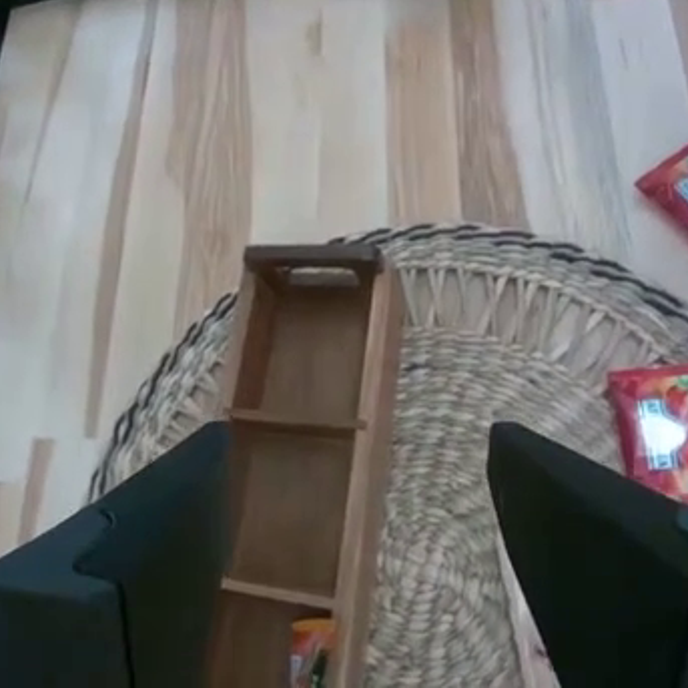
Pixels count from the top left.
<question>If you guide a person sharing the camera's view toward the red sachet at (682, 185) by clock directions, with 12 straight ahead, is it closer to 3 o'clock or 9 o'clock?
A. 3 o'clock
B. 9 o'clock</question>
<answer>A</answer>
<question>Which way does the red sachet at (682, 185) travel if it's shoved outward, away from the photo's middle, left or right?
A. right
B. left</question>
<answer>A</answer>
